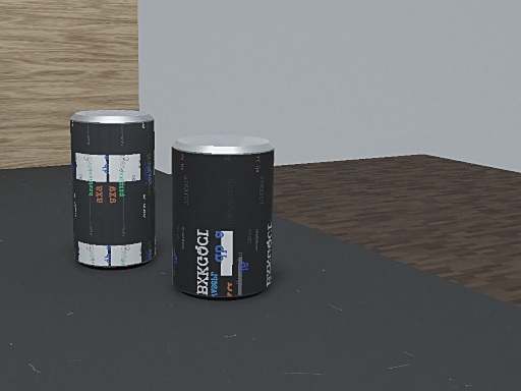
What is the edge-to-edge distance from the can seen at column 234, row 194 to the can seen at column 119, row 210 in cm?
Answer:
4.1
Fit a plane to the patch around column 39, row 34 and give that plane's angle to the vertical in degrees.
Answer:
0
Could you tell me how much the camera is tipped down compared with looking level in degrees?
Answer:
12
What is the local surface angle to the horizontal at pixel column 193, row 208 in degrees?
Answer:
90
